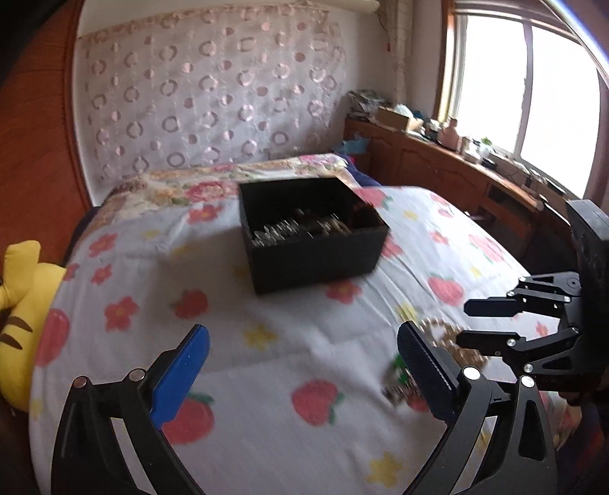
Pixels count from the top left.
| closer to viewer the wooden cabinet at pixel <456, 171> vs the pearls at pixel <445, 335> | The pearls |
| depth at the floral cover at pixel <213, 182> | 42.1 in |
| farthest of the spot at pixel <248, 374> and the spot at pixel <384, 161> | The spot at pixel <384, 161> |
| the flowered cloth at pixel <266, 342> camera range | 6.8 in |
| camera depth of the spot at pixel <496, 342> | 4.9 in |
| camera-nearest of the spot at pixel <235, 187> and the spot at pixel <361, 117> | The spot at pixel <235, 187> |
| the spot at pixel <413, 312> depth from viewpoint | 8.0 in |
